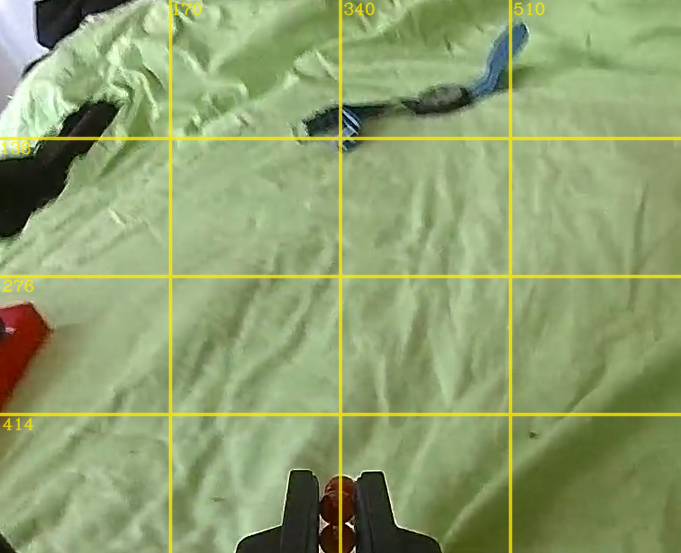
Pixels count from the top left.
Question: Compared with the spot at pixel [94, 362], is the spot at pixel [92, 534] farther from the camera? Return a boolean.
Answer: False

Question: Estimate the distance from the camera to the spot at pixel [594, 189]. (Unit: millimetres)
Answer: 280

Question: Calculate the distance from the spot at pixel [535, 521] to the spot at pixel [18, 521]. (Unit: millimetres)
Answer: 264

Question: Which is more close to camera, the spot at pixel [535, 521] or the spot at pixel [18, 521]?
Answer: spot at pixel [535, 521]

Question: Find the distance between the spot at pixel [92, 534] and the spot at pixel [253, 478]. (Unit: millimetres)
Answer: 90

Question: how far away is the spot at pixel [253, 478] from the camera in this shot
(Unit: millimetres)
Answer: 224

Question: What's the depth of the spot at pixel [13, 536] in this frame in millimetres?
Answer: 237

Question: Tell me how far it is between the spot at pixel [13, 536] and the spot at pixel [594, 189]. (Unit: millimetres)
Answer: 372

